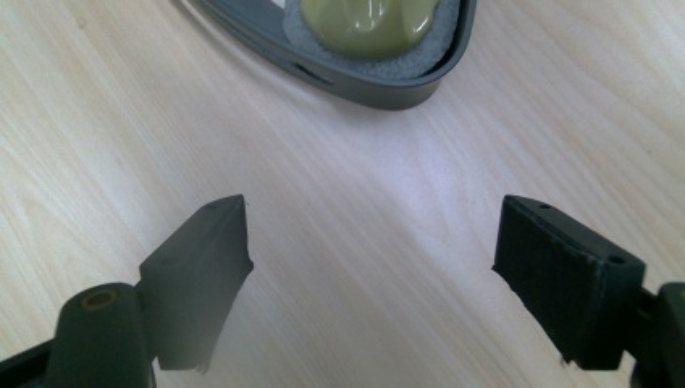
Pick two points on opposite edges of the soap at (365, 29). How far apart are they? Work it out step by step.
Actual size ≈ 5.0 cm
Edges: (310, 29), (428, 29)
Apparent size = 428 - 310 = 118 px
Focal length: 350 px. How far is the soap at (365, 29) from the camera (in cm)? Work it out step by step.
Depth = focal length · actual size / apparent size = 350 · 5.0 / 118 = 14.8 cm
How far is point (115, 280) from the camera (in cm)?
18.4
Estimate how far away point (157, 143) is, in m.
0.184
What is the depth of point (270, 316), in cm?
18.4
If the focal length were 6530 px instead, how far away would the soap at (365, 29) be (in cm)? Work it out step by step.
Depth = focal length · actual size / apparent size = 6530 · 5.0 / 118 = 276.7 cm
